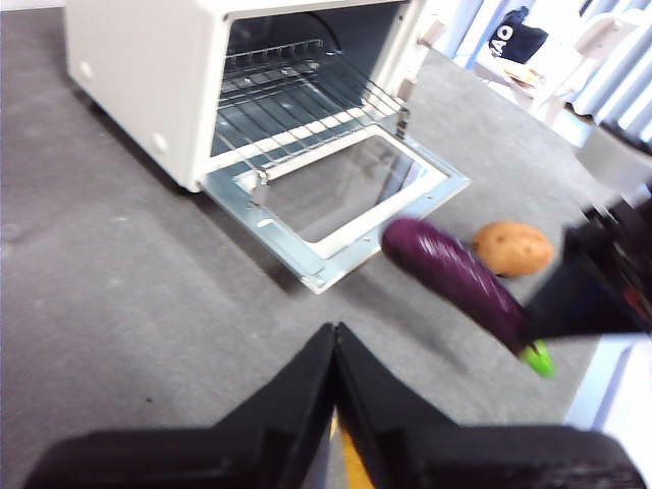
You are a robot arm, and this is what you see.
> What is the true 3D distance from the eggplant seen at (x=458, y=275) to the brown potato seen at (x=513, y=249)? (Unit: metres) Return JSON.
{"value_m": 0.187}
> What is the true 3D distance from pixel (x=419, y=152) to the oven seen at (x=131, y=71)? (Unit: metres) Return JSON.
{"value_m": 0.335}
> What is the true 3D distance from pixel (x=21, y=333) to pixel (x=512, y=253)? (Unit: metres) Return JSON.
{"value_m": 0.454}
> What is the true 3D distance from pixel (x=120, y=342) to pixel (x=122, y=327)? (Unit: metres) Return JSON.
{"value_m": 0.013}
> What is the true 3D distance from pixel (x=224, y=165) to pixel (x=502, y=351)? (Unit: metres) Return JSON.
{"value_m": 0.330}
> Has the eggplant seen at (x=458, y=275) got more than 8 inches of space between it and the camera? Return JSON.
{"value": true}
